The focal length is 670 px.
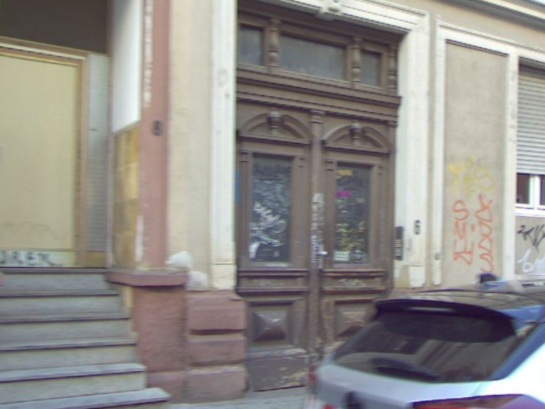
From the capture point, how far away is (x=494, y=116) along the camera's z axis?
8.02 m

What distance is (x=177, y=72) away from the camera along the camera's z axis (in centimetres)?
603

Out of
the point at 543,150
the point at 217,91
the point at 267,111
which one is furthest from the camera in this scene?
the point at 543,150

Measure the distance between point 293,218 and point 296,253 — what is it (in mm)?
343

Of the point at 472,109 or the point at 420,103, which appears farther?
the point at 472,109

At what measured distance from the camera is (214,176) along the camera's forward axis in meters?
6.06

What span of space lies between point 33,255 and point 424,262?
405 cm

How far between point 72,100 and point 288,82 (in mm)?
2095

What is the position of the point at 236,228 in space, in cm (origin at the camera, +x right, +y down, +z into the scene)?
(-34, 22, 648)

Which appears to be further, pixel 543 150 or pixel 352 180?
pixel 543 150

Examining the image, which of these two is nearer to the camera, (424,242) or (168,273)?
(168,273)

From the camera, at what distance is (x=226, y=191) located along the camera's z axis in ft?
20.3

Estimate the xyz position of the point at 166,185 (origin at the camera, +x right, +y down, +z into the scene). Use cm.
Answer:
(-92, -16, 591)

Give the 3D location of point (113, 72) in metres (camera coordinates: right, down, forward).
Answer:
(-1.52, -1.21, 6.60)

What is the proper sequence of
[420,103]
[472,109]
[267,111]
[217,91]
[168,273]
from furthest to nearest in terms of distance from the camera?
[472,109], [420,103], [267,111], [217,91], [168,273]

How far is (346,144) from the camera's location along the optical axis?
23.4 feet

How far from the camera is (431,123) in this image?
7458 mm

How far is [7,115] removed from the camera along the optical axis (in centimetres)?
627

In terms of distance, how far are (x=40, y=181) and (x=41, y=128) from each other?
48 centimetres

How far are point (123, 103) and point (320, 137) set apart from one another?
6.54 ft

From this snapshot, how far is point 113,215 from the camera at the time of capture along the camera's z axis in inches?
262

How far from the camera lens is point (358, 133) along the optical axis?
23.8 ft

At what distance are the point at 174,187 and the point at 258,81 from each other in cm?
144
